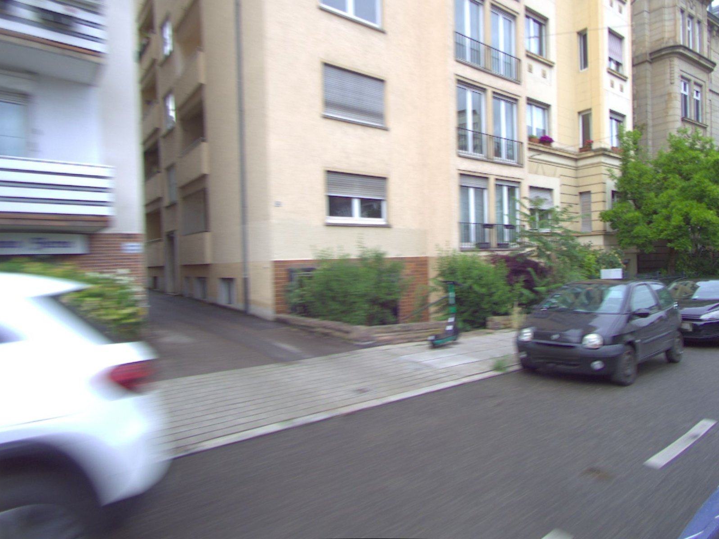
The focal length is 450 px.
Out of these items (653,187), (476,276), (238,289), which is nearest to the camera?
(476,276)

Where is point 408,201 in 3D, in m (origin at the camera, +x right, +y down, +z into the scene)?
(1.52, -2.05, 13.84)

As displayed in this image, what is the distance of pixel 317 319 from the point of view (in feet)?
32.1

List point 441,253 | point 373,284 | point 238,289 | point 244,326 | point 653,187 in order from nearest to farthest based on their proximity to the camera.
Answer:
1. point 373,284
2. point 244,326
3. point 238,289
4. point 441,253
5. point 653,187

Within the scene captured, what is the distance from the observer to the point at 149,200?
2042cm

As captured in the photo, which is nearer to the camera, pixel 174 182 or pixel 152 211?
pixel 174 182

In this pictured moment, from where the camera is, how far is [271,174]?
1121 centimetres

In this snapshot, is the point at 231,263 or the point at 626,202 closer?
the point at 231,263

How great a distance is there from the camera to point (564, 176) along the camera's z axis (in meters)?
19.1

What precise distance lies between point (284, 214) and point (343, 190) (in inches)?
78.3

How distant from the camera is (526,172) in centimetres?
1559

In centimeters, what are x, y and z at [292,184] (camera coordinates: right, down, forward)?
(-172, -210, 1154)

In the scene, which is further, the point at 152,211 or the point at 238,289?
the point at 152,211

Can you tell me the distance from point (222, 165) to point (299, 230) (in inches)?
150

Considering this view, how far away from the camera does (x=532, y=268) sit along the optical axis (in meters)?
11.8

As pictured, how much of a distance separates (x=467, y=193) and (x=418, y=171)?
1.78 meters

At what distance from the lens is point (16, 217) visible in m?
7.21

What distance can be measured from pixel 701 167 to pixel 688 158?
183 centimetres

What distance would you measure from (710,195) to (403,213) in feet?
36.8

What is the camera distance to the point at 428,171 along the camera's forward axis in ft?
46.7

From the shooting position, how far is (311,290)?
10664mm

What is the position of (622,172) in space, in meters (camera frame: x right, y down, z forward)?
(11.96, -4.24, 19.84)

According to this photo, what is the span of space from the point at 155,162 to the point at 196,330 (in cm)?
1489
